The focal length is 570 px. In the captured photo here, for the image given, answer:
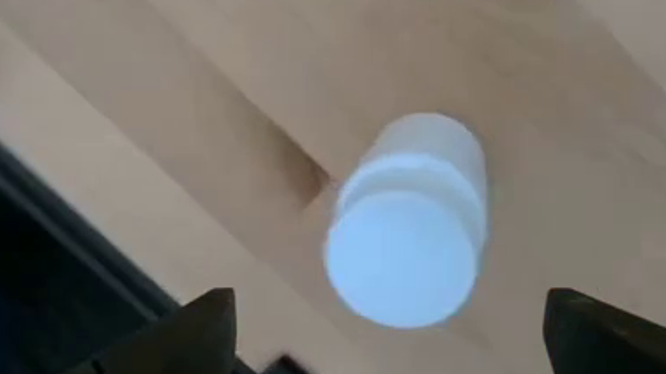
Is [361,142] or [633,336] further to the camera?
[361,142]

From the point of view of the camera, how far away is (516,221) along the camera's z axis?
0.197 meters

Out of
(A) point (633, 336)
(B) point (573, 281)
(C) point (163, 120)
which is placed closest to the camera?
(A) point (633, 336)

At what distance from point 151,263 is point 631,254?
187 millimetres

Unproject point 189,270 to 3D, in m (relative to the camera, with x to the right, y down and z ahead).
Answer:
(-0.061, 0.036, 0.240)

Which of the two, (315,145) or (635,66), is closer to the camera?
(635,66)

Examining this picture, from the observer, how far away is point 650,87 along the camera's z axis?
17.3cm

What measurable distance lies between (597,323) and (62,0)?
0.686 ft

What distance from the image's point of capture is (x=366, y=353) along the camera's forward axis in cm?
23.1

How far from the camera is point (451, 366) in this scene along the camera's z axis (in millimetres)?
223

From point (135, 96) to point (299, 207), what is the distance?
0.249 ft

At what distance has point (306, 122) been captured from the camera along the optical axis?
0.672 feet

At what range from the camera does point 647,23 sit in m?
0.168

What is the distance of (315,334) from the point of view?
235 mm

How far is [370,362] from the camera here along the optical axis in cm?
23.2

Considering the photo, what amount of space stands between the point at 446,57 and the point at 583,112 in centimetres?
4.7

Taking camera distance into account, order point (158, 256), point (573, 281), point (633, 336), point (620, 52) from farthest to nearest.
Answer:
1. point (158, 256)
2. point (573, 281)
3. point (620, 52)
4. point (633, 336)

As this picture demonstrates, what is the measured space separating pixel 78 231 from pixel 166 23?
10.1 cm

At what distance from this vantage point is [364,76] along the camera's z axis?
7.64 inches

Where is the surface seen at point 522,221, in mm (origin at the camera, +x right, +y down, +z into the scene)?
(65, 12, 196)

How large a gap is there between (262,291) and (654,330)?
171 mm

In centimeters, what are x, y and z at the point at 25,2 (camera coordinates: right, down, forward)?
(-11.6, -6.9, 21.6)

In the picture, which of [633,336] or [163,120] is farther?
[163,120]
